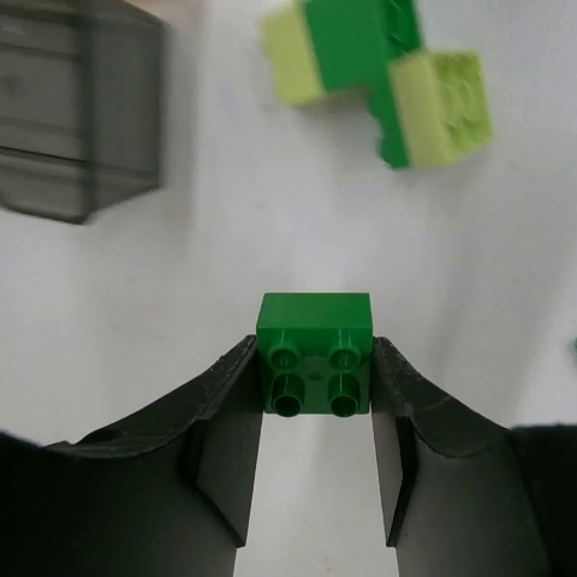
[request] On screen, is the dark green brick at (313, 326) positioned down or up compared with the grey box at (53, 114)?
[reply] Down
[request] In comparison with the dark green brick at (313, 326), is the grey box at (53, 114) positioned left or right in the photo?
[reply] Left
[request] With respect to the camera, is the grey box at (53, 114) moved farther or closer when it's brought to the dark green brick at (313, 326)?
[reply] Closer
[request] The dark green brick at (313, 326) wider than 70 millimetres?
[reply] No
